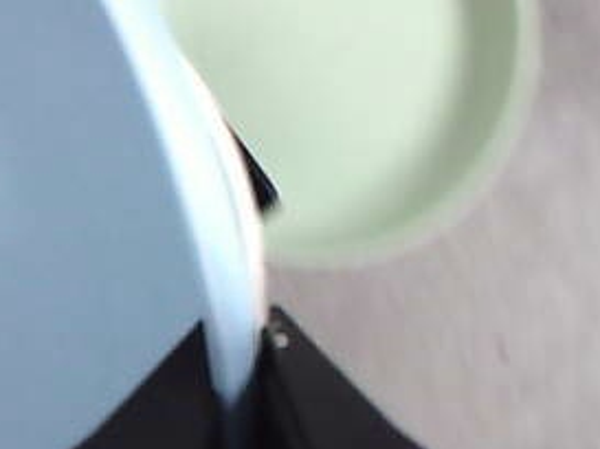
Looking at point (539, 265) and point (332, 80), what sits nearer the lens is point (332, 80).
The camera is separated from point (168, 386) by 107 mm.
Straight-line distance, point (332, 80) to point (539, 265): 209 mm.
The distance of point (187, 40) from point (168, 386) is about 355 mm.
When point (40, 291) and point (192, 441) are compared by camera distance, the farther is point (40, 291).
